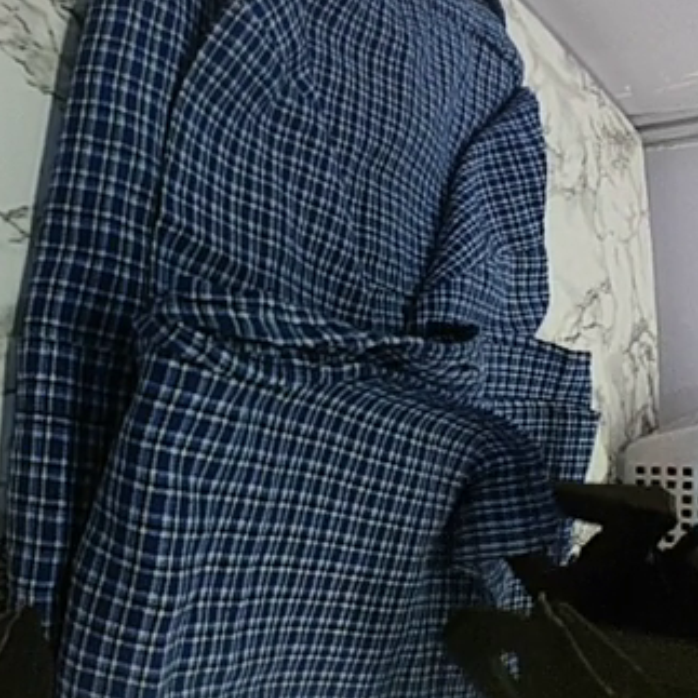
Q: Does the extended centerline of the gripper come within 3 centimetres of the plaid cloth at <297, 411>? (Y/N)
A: Y
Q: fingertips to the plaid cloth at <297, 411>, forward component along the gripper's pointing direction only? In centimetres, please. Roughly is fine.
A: 8 centimetres
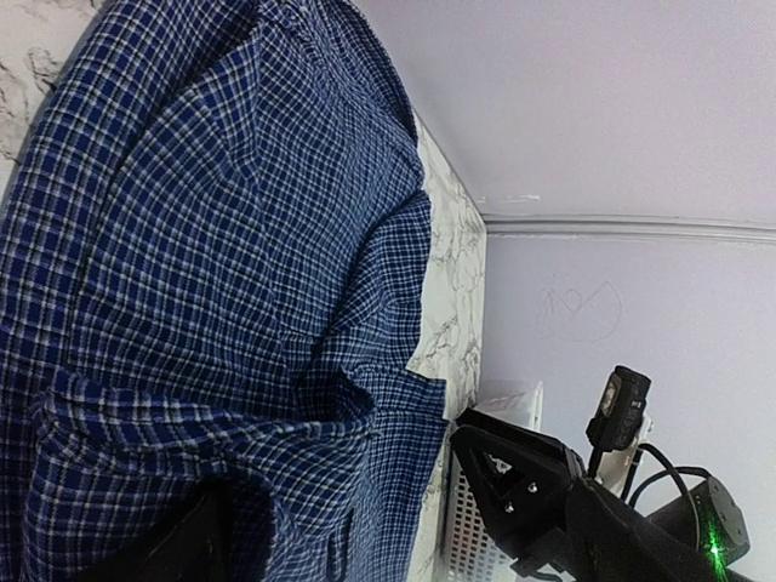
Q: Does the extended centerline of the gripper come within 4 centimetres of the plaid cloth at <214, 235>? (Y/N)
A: N
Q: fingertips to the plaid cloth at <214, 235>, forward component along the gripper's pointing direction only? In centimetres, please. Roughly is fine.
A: 7 centimetres
